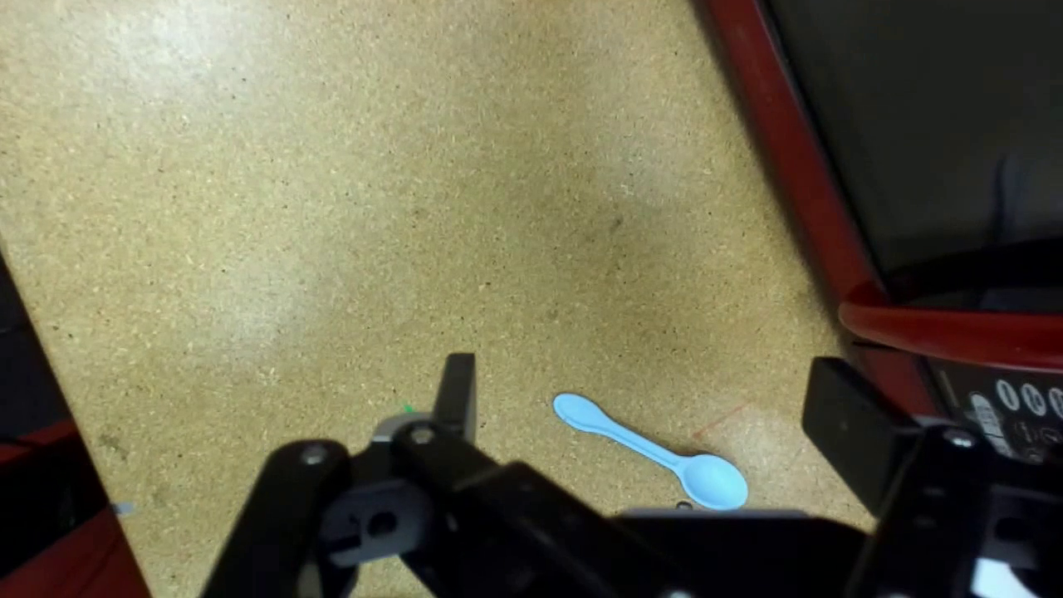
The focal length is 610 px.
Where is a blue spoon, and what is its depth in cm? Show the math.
Position in the image: (714, 482)
Endpoints: (565, 393), (745, 501)
Span in pixels = sqrt((745 - 565)**2 + (501 - 393)**2) = 210 px
Actual span ~ 14.4 cm
Distance from the camera = focal length * actual span / span in pixels = 610 * 14.4 / 210 = 41.8 cm
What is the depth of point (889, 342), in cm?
31.2
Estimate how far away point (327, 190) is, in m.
0.357
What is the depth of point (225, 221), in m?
0.346
